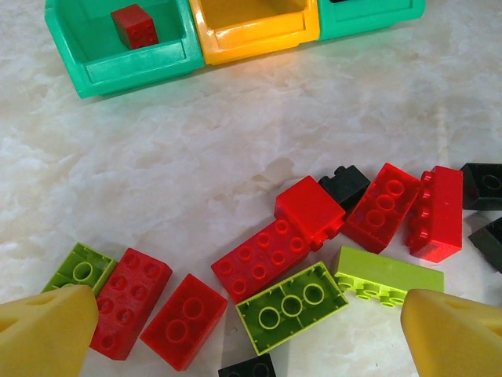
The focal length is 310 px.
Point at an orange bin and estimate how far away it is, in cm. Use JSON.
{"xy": [236, 29], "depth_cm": 29.5}
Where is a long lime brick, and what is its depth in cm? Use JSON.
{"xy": [283, 310], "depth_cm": 19.0}
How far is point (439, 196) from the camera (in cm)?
21.5
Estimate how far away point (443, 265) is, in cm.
22.2
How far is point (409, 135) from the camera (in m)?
0.283
